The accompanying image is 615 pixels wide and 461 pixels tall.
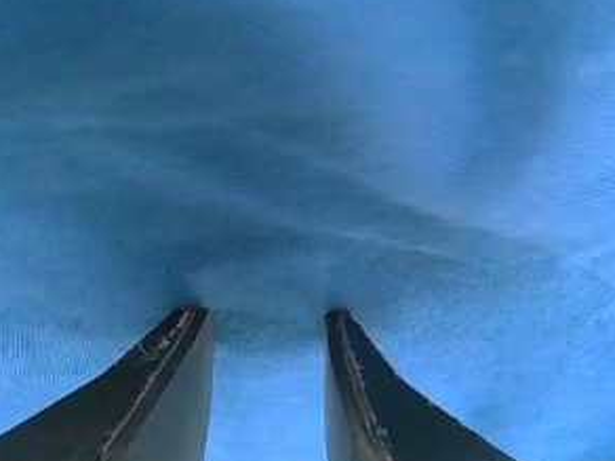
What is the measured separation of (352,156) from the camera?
127 millimetres

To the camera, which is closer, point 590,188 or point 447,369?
point 590,188

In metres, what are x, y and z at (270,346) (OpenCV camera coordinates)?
(-0.007, 0.021, 0.151)

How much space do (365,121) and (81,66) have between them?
0.04 m

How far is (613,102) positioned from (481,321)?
4.9cm

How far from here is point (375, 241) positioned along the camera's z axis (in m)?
0.14

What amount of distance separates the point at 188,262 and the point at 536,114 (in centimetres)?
6.0

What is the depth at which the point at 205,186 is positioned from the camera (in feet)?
0.42

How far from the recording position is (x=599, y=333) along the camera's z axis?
170 millimetres

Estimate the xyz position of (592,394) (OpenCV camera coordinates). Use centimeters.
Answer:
(6.3, 3.6, 18.4)

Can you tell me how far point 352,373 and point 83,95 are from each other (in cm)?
5.2

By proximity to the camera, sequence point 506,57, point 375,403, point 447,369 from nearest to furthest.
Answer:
point 375,403 → point 506,57 → point 447,369

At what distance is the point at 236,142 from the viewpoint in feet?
0.40

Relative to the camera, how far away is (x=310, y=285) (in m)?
0.14

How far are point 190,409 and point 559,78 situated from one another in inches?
2.93

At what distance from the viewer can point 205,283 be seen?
139mm

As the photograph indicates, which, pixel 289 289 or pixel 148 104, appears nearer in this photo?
pixel 148 104

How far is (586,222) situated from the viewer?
0.486ft

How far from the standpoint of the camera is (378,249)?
0.14 m

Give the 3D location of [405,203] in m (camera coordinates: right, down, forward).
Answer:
(0.016, -0.004, 0.135)

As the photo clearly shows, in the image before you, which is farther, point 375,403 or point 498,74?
point 498,74

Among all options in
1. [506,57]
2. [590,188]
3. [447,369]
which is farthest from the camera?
[447,369]
